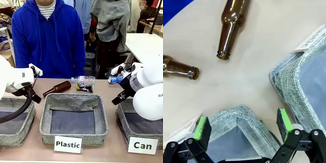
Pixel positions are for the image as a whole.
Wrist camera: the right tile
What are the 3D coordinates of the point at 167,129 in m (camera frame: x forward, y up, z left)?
(0.260, -0.125, 0.199)

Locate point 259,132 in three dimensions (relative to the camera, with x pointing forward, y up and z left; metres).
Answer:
(0.168, -0.073, -0.022)

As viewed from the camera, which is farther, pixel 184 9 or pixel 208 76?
pixel 184 9

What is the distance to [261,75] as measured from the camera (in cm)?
25.3

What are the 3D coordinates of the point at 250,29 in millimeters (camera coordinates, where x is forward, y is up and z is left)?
(267, 118, -15)

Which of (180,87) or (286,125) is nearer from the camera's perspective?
(286,125)

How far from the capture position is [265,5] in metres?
0.27

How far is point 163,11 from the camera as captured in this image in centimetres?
26.8

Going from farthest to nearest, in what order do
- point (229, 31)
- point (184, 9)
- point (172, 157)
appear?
point (184, 9)
point (229, 31)
point (172, 157)

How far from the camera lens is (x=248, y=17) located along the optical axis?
0.27 metres

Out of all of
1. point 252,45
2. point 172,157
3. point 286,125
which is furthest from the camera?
point 252,45

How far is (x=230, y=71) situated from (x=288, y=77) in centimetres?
14.0

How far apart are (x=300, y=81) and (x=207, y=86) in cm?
19.8

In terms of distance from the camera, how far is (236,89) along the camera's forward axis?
0.26 metres

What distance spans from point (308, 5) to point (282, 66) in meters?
0.21

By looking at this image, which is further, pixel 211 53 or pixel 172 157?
pixel 211 53

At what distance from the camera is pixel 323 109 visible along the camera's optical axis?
225 mm

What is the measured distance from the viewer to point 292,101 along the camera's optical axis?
0.16 metres

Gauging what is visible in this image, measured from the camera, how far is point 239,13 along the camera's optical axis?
0.759 ft

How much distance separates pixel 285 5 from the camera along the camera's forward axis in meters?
0.27

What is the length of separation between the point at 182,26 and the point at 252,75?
9.27 inches

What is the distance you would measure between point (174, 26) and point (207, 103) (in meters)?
0.24

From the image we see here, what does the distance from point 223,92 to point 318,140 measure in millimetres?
208
